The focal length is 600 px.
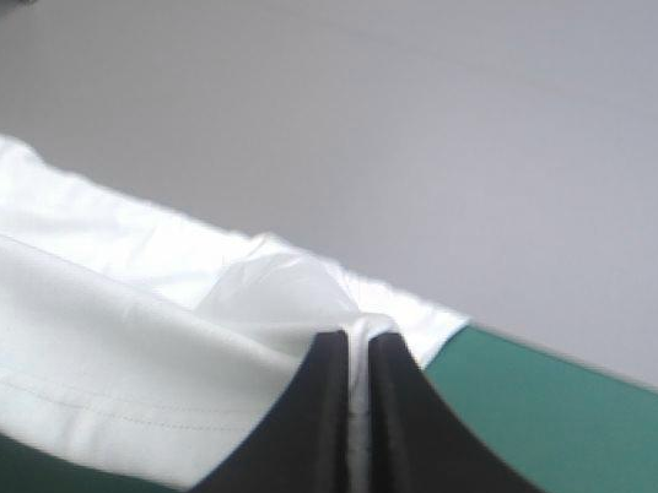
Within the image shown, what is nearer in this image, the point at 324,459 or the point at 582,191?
the point at 324,459

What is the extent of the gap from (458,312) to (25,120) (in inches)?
19.23

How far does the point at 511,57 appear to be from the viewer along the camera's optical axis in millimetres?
811

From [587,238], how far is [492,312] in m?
0.151

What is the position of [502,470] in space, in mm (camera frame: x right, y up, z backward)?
(21, -27, -74)

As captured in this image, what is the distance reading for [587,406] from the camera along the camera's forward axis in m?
0.488

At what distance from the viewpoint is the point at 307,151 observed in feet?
2.165

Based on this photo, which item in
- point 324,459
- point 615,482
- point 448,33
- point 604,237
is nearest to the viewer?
point 324,459

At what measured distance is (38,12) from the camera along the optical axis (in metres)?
0.772

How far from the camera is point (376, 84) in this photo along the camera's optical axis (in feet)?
2.449

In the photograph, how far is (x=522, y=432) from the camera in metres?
0.470

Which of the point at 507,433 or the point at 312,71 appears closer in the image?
the point at 507,433

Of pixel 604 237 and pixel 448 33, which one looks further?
pixel 448 33

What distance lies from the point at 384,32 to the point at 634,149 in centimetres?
35.5

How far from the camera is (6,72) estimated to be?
0.695 meters

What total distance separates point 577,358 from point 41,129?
57.1 cm

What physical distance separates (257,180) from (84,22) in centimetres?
34.9

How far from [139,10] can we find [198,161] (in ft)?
0.976

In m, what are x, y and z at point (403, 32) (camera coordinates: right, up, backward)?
(0.103, 0.297, -0.826)

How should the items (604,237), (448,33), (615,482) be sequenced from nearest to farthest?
(615,482), (604,237), (448,33)

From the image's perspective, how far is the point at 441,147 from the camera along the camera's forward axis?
0.682m

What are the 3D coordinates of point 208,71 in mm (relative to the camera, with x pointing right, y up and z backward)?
(-146, 212, -731)

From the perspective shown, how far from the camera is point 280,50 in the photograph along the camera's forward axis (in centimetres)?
77.3
